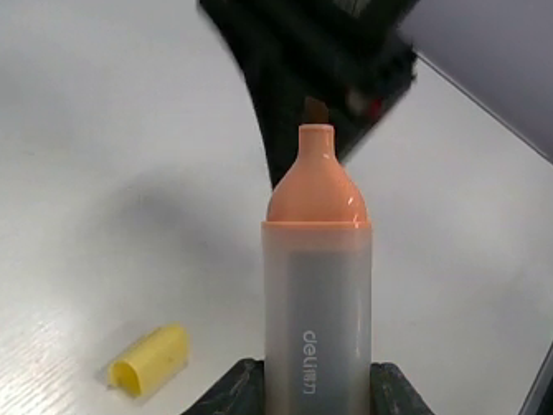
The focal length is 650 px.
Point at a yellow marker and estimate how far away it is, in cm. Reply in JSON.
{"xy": [149, 364], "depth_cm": 33.2}
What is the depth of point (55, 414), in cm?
31.4
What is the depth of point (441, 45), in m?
0.74
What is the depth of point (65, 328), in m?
0.34
